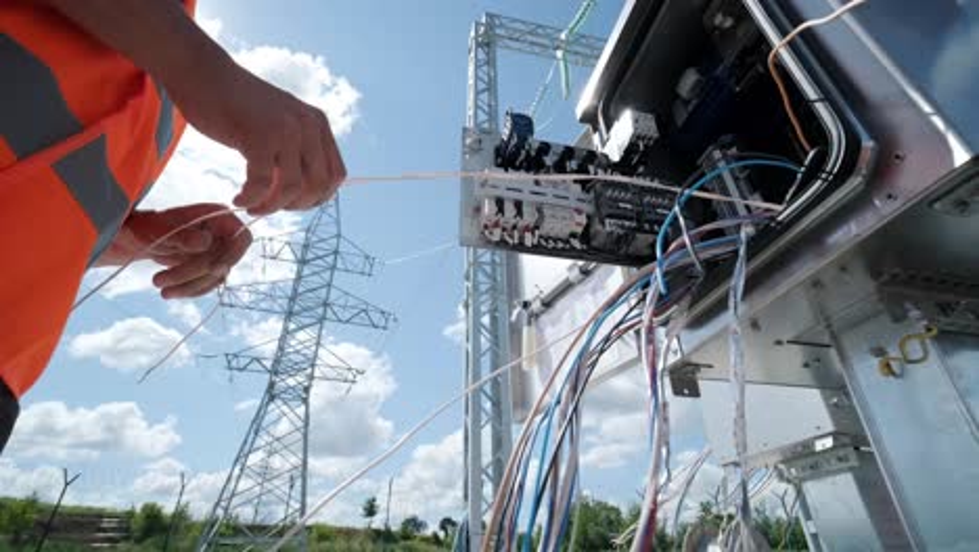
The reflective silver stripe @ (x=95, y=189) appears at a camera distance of 59 cm.
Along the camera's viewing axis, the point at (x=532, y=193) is 130 cm out.
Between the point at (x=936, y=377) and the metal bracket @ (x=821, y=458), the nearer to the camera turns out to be the point at (x=936, y=377).
